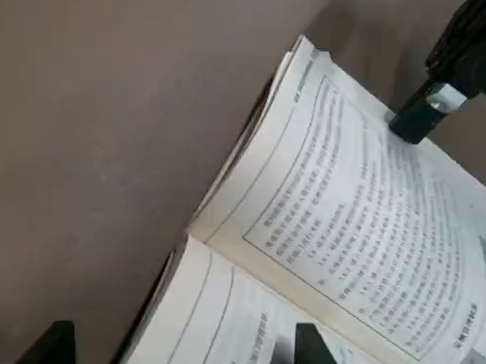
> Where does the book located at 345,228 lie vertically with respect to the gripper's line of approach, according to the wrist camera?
Up by 0.04 metres
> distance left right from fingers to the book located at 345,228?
Right by 0.08 metres
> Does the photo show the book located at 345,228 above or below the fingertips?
Above
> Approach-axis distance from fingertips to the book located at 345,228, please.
0.04 metres
